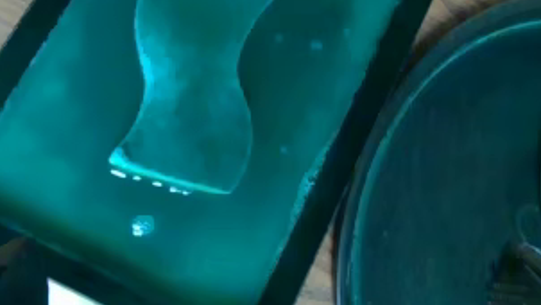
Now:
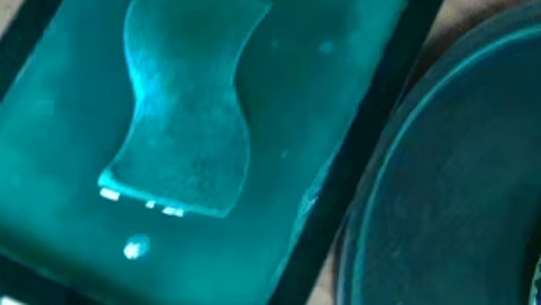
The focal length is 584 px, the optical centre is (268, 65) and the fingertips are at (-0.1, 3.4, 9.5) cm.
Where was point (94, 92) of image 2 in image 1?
[104, 77]
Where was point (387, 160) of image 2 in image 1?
[383, 147]
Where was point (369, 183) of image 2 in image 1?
[365, 169]
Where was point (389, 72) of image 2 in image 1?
[383, 64]
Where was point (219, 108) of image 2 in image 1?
[224, 93]
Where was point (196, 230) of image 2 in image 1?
[201, 208]
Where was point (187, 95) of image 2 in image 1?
[194, 80]
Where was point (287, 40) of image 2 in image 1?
[287, 32]
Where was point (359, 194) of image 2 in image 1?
[355, 179]
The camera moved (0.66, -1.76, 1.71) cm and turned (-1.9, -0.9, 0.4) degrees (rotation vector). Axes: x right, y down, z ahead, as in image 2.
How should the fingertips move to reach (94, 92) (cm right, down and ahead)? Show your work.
Match in image 1: (104, 77)
Lens distortion: small
Without the rotation = (104, 77) rotated by (1.9, 0.9, -0.4) degrees = (114, 59)
Parallax in y = 59 - 92 = -33 px
Pixels from centre = 59 - 65 = -6 px
Depth = (focal length · move down - pixels from centre · move ahead) / parallax = (584 · (-1.76) - (-6) · 1.71) / (-33) = (-1027.84 - (-10.26)) / (-33) = -1017.58 / (-33) = 30.8 cm
Right of the camera = (x - centre x) · depth / focal length = (94 - 268) · 30.8 / 584 = -9.2 cm
Down from the camera = (y - centre y) · depth / focal length = (92 - 65) · 30.8 / 584 = 1.4 cm
From the fingertips = (right, down, depth) - fingertips = (-9.2, 1.4, 30.8) - (-0.1, 3.4, 9.5) = (-9.1, -2.0, 21.3) cm
Between the fingers? no
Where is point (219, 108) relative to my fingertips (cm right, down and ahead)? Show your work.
Match in image 1: (224, 93)
Lens distortion: small
Without the rotation = (224, 93) rotated by (1.9, 0.9, -0.4) degrees = (233, 74)
Parallax in y = 74 - 108 = -34 px
Pixels from centre = 74 - 65 = 9 px
Depth = (focal length · move down - pixels from centre · move ahead) / parallax = (584 · (-1.76) - 9 · 1.71) / (-34) = (-1027.84 - 15.39) / (-34) = -1043.23 / (-34) = 30.7 cm
Right of the camera = (x - centre x) · depth / focal length = (219 - 268) · 30.7 / 584 = -2.6 cm
Down from the camera = (y - centre y) · depth / focal length = (108 - 65) · 30.7 / 584 = 2.3 cm
From the fingertips = (right, down, depth) - fingertips = (-2.6, 2.3, 30.7) - (-0.1, 3.4, 9.5) = (-2.5, -1.1, 21.2) cm
Between the fingers? no
